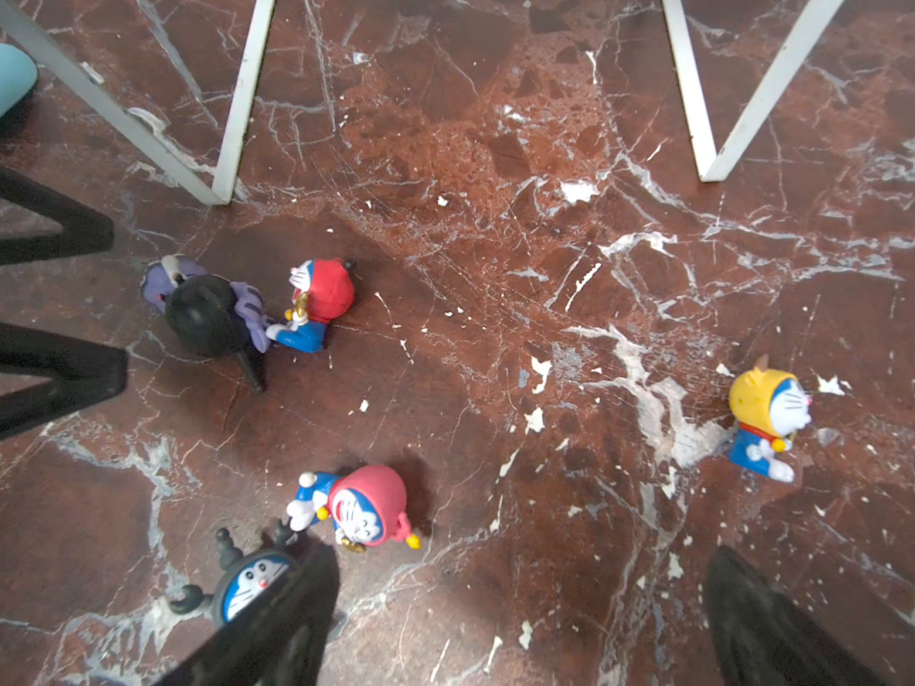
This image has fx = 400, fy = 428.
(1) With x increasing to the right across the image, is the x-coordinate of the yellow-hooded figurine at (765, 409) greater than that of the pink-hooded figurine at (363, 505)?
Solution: Yes
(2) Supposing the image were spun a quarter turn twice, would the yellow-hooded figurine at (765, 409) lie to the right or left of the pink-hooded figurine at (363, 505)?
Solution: Left
